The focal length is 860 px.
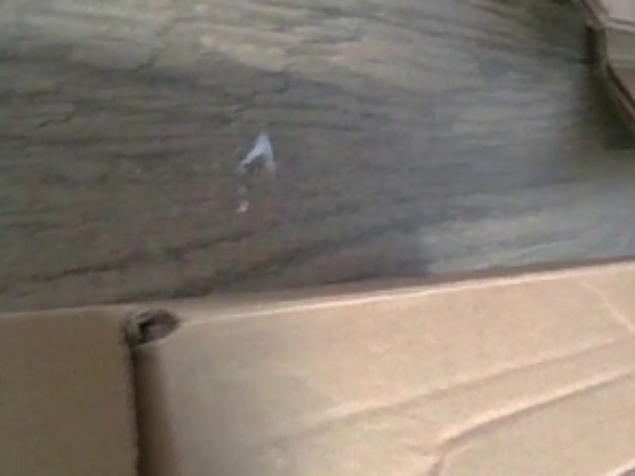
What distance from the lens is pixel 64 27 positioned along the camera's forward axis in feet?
0.638

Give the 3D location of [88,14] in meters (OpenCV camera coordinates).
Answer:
(-0.052, -0.051, 0.199)

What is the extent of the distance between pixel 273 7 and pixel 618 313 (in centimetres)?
12.6

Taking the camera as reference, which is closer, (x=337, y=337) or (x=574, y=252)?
(x=337, y=337)

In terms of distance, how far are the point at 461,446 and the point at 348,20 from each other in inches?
6.48

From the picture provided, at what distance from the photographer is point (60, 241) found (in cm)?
19.2

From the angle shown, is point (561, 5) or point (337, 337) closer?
point (337, 337)

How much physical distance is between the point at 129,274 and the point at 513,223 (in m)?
0.179

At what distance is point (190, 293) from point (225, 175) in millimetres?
33

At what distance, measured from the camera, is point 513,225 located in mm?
335

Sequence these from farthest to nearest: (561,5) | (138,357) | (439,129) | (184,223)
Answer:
(561,5) > (439,129) > (184,223) > (138,357)

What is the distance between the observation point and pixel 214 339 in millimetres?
104

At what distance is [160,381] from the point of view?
98 millimetres

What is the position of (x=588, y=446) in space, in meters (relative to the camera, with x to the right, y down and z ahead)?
(0.054, 0.042, 0.166)

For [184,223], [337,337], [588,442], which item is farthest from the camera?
[184,223]

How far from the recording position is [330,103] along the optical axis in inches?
10.16

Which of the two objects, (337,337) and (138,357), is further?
(337,337)

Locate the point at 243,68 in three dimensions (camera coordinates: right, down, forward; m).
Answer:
(-0.020, -0.045, 0.233)

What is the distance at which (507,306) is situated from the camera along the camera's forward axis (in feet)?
0.504

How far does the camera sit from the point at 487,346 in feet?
0.483

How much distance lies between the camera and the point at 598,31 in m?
0.390

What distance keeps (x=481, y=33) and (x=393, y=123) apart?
0.223 ft

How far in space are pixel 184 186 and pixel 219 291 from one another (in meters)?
0.029
